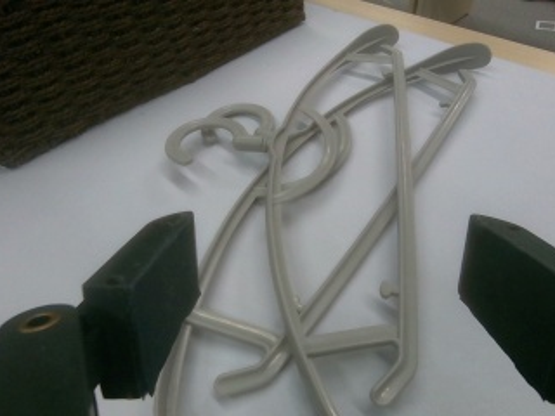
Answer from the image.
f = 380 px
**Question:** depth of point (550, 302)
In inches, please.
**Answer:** around 2.7 in

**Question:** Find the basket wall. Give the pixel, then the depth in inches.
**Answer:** (103, 59), 13.3 in

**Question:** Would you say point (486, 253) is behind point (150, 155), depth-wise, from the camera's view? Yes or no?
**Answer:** no

